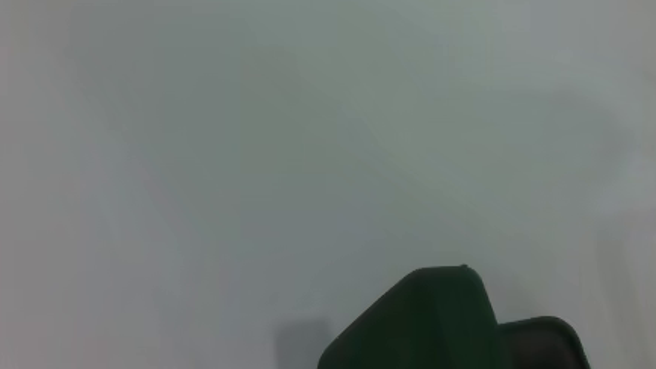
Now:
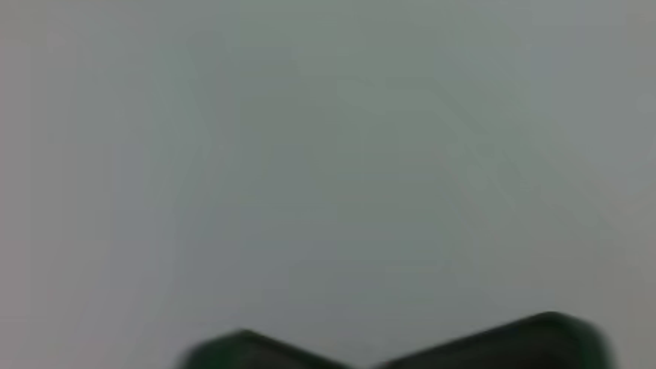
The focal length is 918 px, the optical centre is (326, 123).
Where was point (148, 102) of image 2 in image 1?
[108, 65]
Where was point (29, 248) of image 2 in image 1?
out of view
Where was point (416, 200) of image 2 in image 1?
[341, 195]
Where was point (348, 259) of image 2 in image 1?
[272, 236]
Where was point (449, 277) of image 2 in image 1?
[361, 267]
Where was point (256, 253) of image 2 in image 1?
[187, 217]
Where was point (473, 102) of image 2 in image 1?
[405, 120]
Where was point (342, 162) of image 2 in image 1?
[280, 151]
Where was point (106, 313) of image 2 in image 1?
[35, 247]
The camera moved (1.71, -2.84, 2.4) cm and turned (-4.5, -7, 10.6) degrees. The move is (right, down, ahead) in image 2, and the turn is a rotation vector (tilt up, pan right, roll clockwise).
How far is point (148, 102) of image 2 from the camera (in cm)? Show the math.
Match in image 1: (108, 65)
Lens distortion: small
Corrected for the turn = (108, 65) rotated by (4.5, 7, -10.6) degrees = (209, 25)
Disparity in y = 25 − 102 = -77 px
Pixels from centre = 25 − 123 = -98 px
Depth = (focal length × move down − pixels from centre × move ahead) ÷ disparity = (918 × (-2.84) − (-98) × 2.4) ÷ (-77) = (-2607.12 − (-235.2)) ÷ (-77) = -2371.92 ÷ (-77) = 30.8 cm
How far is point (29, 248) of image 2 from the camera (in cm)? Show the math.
Match in image 1: out of view, so can't triangulate
Estimated depth ≈ 28.7 cm
